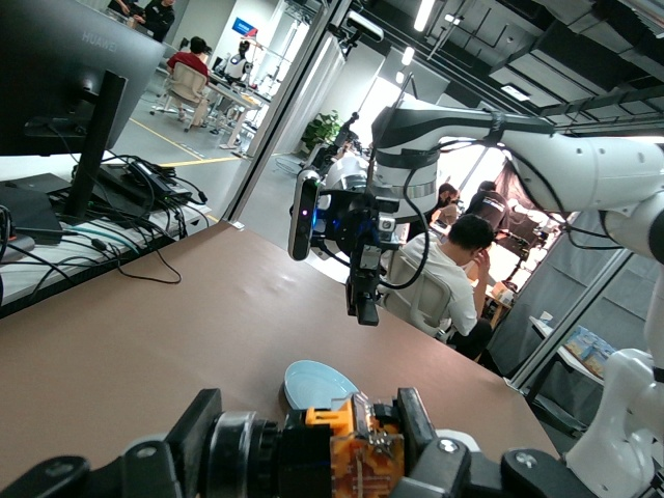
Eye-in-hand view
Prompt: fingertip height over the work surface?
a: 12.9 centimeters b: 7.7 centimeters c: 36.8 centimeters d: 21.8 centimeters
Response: c

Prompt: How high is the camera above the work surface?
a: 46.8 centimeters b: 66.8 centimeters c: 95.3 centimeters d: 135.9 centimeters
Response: a

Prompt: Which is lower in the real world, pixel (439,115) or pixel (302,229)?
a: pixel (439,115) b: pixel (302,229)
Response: b

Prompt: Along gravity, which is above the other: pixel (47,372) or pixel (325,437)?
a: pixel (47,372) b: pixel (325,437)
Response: b

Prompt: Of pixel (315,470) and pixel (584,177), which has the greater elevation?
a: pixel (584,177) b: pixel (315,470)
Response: a

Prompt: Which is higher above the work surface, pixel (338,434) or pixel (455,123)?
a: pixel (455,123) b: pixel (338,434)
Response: a

